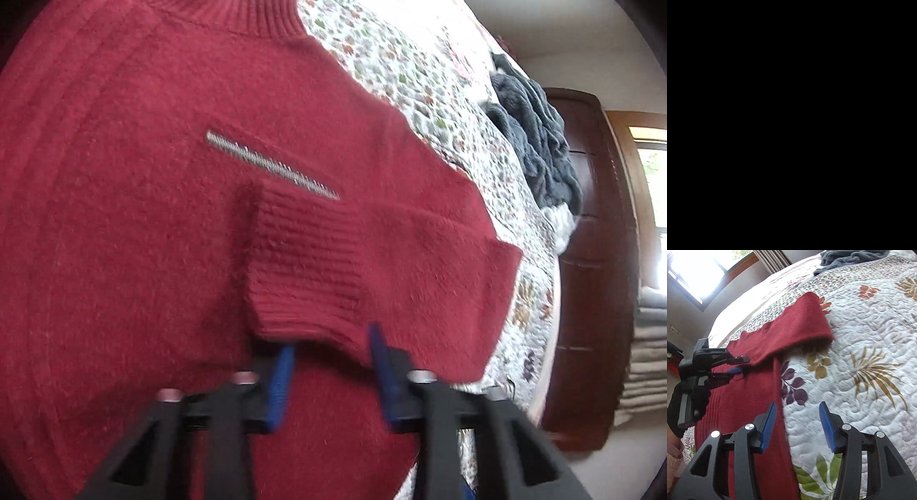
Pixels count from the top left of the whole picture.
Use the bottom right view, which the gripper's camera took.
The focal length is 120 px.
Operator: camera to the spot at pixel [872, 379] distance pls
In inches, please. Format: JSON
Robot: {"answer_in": 5.2}
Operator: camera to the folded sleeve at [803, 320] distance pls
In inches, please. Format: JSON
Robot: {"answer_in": 7.9}
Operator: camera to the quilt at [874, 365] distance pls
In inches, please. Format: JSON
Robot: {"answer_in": 5.3}
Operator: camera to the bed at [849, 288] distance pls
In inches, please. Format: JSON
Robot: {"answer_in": 9.4}
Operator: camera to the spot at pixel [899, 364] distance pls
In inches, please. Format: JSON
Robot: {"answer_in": 4.4}
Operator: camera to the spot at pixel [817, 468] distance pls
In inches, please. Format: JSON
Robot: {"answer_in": 4.7}
